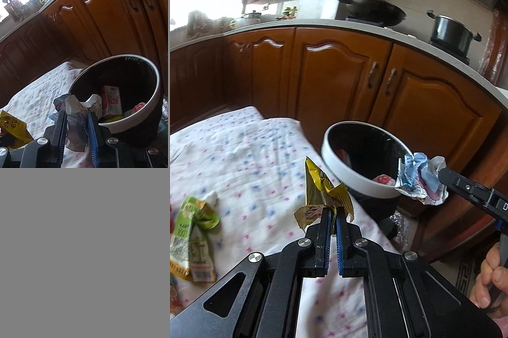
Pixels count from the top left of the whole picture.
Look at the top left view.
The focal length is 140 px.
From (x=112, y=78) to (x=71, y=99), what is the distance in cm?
24.6

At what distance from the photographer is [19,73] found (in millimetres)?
1528

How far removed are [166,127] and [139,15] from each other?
1.341 feet

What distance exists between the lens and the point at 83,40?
1.06m

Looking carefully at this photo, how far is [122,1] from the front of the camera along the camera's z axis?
45.4 cm

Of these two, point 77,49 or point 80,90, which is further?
point 77,49

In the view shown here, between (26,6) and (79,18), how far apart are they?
1267 mm

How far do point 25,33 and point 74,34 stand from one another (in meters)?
0.71

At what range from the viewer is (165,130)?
0.35m

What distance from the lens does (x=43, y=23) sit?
4.817ft

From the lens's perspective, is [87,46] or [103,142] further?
[87,46]

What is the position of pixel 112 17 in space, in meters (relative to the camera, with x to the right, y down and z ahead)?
(0.139, -0.314, 0.581)

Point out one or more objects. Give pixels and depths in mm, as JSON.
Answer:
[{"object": "carton", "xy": [110, 100], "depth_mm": 345}]

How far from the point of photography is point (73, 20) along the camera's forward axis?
92.5 centimetres

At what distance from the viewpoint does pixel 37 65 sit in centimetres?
160.9

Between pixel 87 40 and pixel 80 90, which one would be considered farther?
pixel 87 40

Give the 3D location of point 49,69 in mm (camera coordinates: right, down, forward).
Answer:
(-448, -180, 1700)

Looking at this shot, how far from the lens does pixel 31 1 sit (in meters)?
1.59
